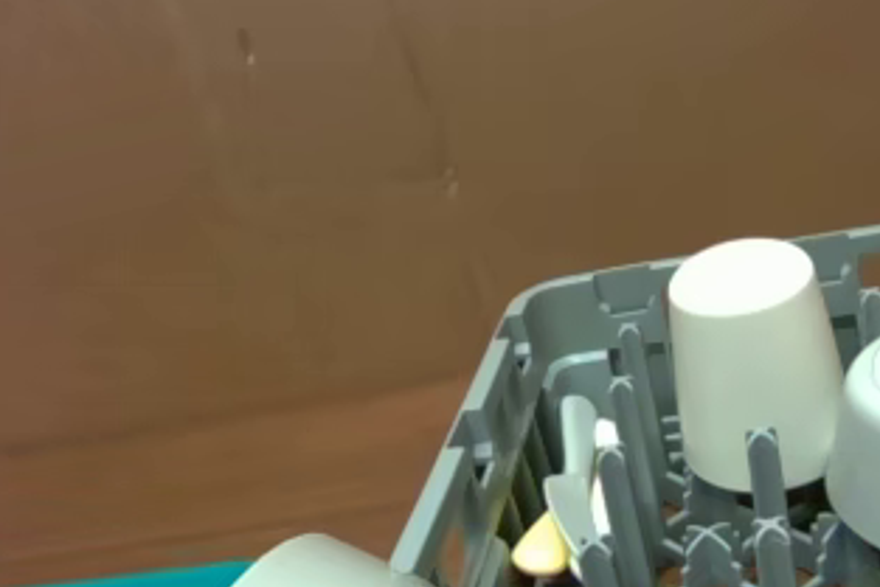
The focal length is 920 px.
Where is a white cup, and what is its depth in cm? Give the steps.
Location: (757, 358)
Edges: (677, 372), (839, 356)
Apparent size = √((839 - 677)² + (372 - 356)²) = 163 px
True size ≈ 6.2 cm
Distance = focal length × true size / apparent size = 920 × 6.2 / 163 = 35.0 cm
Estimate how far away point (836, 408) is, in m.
0.356
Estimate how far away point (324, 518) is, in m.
0.517
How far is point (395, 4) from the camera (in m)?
0.551
